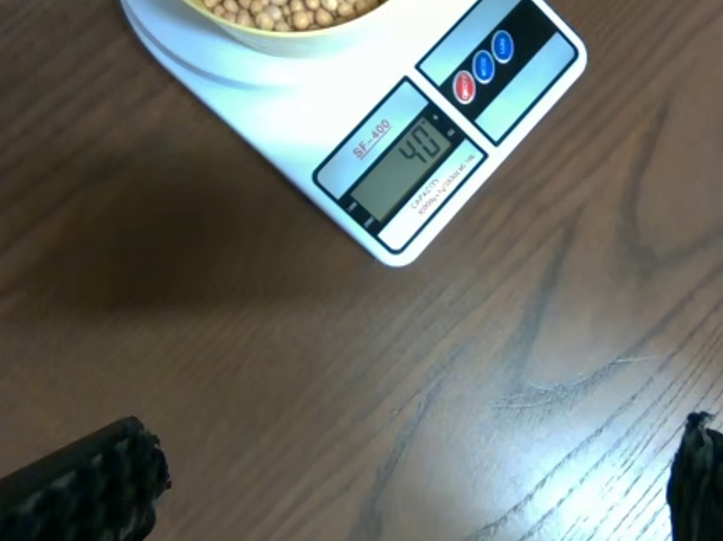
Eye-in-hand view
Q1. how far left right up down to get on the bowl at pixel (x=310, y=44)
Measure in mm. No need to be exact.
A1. 45 mm left, 56 mm up

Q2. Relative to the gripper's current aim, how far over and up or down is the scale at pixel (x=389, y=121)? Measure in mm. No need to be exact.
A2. 15 mm left, 19 mm up

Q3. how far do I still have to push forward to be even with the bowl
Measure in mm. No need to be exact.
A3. ~169 mm

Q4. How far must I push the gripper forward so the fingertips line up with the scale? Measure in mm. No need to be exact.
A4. ~193 mm

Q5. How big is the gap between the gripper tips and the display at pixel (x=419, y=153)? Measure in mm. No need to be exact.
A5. ~189 mm

